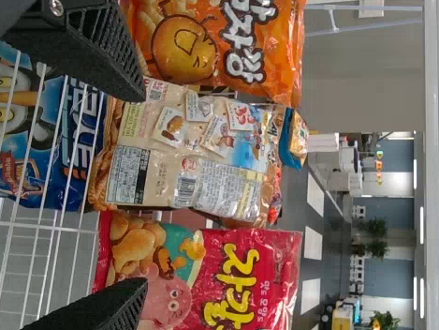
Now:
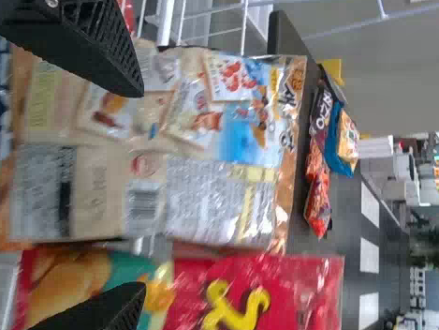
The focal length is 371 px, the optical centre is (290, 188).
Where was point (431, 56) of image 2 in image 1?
[374, 68]
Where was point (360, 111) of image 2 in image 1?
[311, 110]
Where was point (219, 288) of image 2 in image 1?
[231, 247]
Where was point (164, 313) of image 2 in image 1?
[201, 260]
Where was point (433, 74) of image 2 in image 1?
[375, 83]
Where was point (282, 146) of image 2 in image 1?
[268, 160]
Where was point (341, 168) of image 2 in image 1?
[291, 162]
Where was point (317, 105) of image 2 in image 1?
hidden
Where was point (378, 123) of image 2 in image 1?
[326, 121]
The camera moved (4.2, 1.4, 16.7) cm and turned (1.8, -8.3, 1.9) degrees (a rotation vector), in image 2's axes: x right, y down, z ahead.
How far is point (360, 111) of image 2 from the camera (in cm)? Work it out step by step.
In image 1: (311, 110)
Lens distortion: small
Without the rotation = (311, 110) rotated by (-1.8, 8.3, -1.9) degrees = (363, 119)
Disparity in y = 119 - 111 = 8 px, too small to triangulate
Depth by eye: about 193.9 cm
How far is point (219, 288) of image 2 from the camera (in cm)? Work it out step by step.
In image 1: (231, 247)
Lens distortion: small
Without the rotation = (231, 247) rotated by (-1.8, 8.3, -1.9) degrees = (287, 259)
Disparity in x = 287 - 219 = 68 px
Pixels from centre = 287 - 290 = -3 px
Depth = (focal length * move right - pixels from centre * move ahead) / disparity = (371 * 4.2 - (-3) * 16.7) / 68 = (1558.2 - (-50.1)) / 68 = 1608.3 / 68 = 23.7 cm
